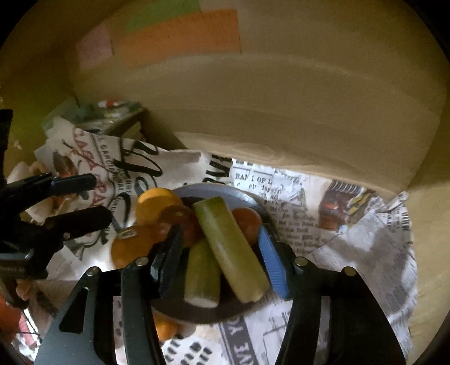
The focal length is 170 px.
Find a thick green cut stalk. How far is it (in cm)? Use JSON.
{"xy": [241, 267], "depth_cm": 14.3}
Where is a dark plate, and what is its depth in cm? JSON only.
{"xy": [172, 306], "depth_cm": 14.9}
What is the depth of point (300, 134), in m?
0.216
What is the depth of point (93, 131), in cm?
21.3
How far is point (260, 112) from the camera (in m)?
0.218
